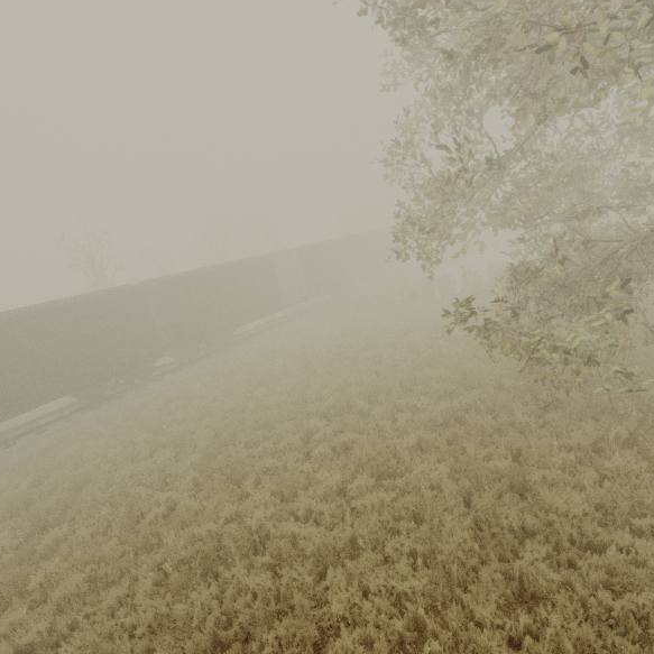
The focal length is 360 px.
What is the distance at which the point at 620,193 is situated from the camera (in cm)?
1053

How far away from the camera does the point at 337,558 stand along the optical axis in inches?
251

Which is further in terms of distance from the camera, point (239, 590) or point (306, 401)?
point (306, 401)

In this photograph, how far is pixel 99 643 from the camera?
5.26 meters

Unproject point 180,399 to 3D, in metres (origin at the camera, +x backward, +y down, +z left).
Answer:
(-14.71, 3.02, 6.07)

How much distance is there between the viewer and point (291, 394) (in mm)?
13084

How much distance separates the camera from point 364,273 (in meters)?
33.7

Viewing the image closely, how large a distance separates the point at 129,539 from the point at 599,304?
1005 cm

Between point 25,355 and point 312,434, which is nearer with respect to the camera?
point 312,434

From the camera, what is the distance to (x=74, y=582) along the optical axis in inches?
250

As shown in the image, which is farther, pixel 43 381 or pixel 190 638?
pixel 43 381

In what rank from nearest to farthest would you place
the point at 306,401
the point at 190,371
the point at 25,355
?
the point at 306,401
the point at 25,355
the point at 190,371

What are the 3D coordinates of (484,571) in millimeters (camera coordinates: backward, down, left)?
(-5076, 3470, -2226)

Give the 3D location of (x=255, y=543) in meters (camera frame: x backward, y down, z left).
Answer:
(-7.10, 4.32, 1.43)

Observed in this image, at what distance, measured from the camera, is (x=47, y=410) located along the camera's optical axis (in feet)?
58.9

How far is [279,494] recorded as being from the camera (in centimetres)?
797

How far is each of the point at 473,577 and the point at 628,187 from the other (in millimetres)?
11130

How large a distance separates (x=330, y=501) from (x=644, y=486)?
18.1ft

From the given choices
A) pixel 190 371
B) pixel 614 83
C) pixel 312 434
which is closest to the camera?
pixel 614 83

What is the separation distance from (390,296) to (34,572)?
22115 mm

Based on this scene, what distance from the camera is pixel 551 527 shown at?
219 inches

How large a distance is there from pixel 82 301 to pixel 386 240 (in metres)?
27.4
